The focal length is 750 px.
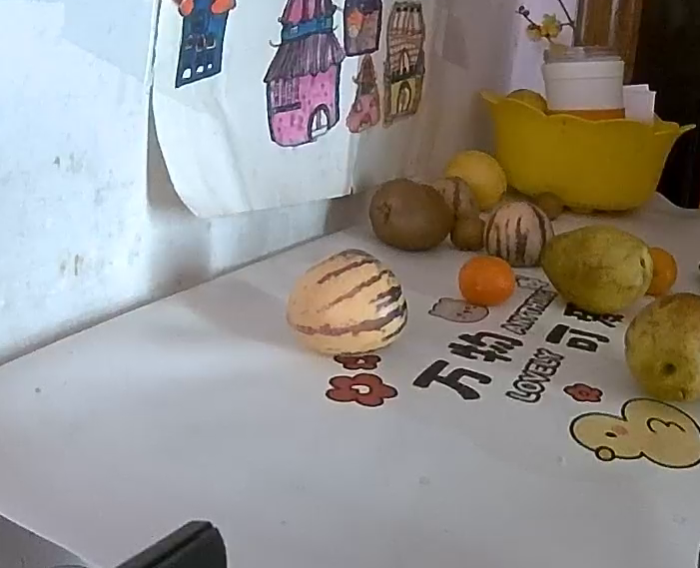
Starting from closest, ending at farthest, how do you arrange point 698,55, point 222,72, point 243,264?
point 222,72
point 243,264
point 698,55

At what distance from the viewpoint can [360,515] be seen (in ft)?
0.793

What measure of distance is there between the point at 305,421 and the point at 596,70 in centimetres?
52.5

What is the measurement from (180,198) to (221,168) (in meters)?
0.046

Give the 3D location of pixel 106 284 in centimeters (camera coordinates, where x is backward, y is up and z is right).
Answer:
(-37.4, 0.1, -12.8)

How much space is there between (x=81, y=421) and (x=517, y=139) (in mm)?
537

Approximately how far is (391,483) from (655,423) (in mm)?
134

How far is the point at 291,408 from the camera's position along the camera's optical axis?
0.308m

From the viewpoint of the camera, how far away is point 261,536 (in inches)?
8.99

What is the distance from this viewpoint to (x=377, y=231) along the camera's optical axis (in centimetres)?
53.5

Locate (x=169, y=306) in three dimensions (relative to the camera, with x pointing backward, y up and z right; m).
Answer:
(-0.390, -0.011, -0.097)

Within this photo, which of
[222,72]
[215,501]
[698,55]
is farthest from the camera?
[698,55]

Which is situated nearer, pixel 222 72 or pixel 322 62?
pixel 222 72

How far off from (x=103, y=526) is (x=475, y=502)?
0.130 m

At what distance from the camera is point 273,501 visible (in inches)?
9.69

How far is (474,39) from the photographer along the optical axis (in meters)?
0.732

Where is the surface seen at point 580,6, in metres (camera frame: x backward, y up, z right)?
(-0.800, 0.333, 0.260)

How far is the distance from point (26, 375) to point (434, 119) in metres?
0.476

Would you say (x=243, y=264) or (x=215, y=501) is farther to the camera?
(x=243, y=264)

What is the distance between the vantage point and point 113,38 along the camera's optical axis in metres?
0.336

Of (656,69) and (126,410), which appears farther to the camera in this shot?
(656,69)

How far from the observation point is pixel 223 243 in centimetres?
45.3

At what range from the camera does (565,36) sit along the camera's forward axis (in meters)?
0.809
